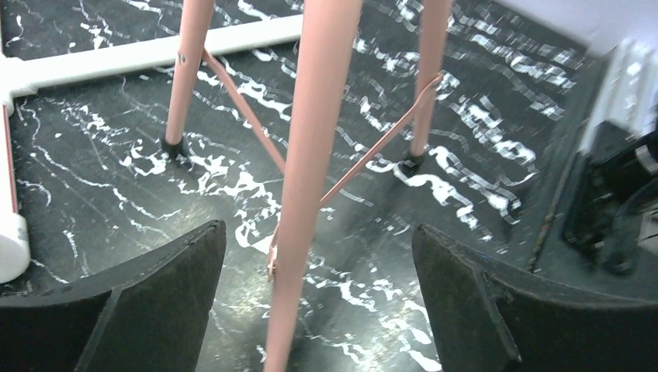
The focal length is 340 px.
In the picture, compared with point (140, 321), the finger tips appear higher.
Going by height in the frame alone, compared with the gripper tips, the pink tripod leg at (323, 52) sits higher.
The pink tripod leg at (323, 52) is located 8.5 centimeters from the end effector's fingertips.
